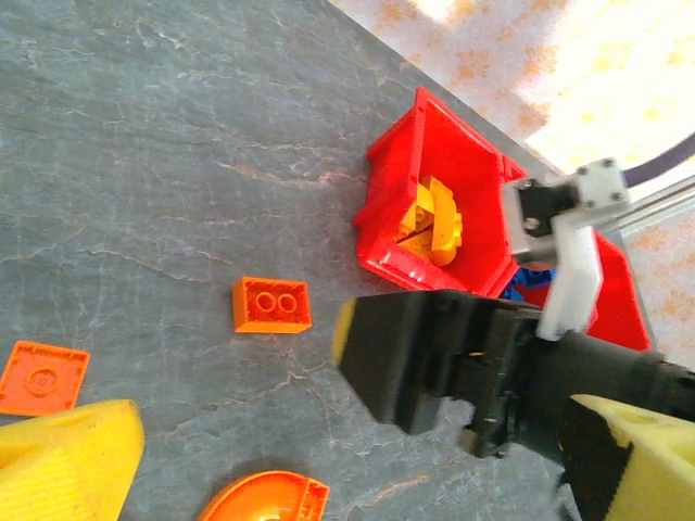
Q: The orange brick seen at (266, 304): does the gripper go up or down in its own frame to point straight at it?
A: Down.
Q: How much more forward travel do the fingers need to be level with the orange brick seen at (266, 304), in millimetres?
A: 173 mm.
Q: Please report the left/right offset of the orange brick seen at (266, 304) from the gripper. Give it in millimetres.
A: 54 mm to the left.
